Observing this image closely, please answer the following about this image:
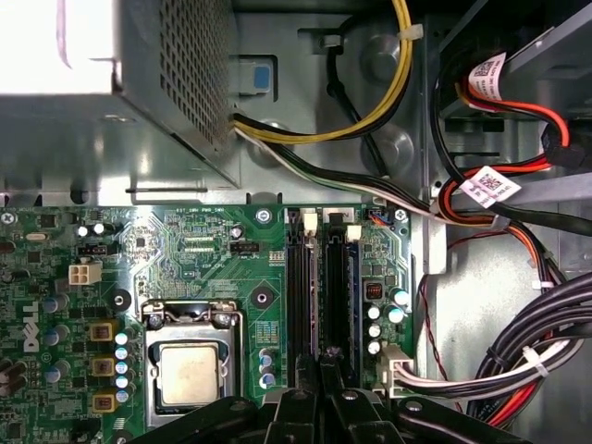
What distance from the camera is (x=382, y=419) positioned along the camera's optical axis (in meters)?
0.090

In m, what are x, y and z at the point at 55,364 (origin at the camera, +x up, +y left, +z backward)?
(-0.072, 0.124, -0.189)

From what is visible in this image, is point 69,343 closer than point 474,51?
No

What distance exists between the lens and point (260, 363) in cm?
19.4

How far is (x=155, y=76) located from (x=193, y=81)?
0.033 metres

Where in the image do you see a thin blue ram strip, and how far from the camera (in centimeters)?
(353, 297), 17.5 centimeters

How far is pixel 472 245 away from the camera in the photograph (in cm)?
21.4

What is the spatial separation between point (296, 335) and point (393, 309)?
5.2 centimetres

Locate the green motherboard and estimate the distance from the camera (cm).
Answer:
(185, 249), 19.3 cm

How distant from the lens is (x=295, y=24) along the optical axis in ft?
0.671

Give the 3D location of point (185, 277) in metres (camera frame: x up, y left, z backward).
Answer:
(-0.027, 0.058, -0.193)

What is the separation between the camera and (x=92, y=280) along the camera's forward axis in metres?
0.184

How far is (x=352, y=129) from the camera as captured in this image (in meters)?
0.155

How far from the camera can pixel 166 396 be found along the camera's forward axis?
0.187m

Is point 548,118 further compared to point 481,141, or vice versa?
point 481,141

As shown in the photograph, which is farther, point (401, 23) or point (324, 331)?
point (324, 331)

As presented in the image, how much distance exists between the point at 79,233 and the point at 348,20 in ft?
0.599

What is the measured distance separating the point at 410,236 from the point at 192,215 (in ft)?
0.384

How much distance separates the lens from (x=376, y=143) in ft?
0.678
